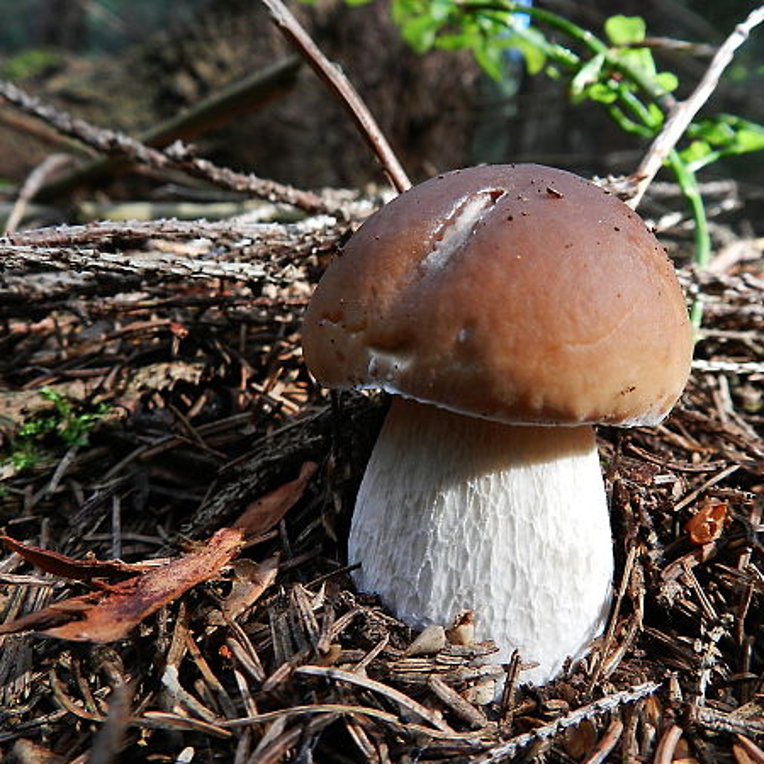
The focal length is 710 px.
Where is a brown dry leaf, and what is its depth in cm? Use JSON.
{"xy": [148, 583], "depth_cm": 14.4}
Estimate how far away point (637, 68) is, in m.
0.23
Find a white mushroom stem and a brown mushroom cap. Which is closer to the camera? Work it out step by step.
White mushroom stem: pixel (486, 530), depth ≈ 15.2 cm
Brown mushroom cap: pixel (506, 301), depth ≈ 12.7 cm
Comparison: 12.7 < 15.2
Answer: brown mushroom cap
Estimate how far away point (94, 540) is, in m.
0.17
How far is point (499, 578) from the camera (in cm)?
15.1
